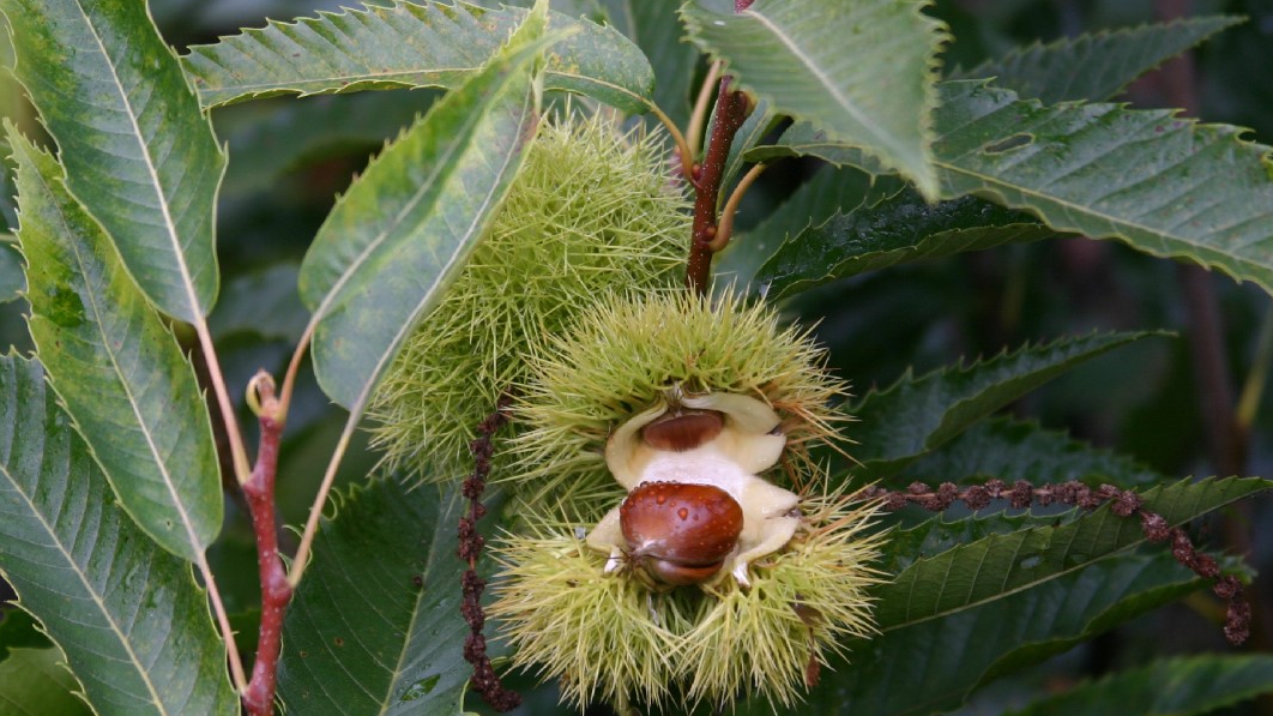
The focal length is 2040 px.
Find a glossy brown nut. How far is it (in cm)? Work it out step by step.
Location: (680, 528)
Opposite edges: (621, 521), (738, 534)
Span in the image = sqrt((738 - 621)^2 + (534 - 521)^2) = 118 px
True span: about 2.3 cm
Depth = focal length * true span / span in the image = 2040 * 2.3 / 118 = 39.8 cm
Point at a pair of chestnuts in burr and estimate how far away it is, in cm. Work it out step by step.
Location: (695, 491)
Opposite edges: (645, 573), (755, 398)
Span in the image = sqrt((755 - 645)^2 + (573 - 398)^2) = 207 px
True span: about 4.2 cm
Depth = focal length * true span / span in the image = 2040 * 4.2 / 207 = 41.4 cm
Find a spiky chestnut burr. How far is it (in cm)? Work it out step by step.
Location: (680, 507)
Opposite edges: (671, 293), (689, 702)
Span in the image = sqrt((689 - 671)^2 + (702 - 293)^2) = 409 px
True span: about 8.1 cm
Depth = focal length * true span / span in the image = 2040 * 8.1 / 409 = 40.4 cm
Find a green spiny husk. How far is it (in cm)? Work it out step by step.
Location: (688, 623)
Opposite edges: (504, 632), (869, 599)
Span in the image = sqrt((869 - 504)^2 + (632 - 599)^2) = 366 px
True span: about 7.1 cm
Depth = focal length * true span / span in the image = 2040 * 7.1 / 366 = 39.6 cm
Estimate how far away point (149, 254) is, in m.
0.394
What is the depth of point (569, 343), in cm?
40.8
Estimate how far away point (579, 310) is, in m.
0.422
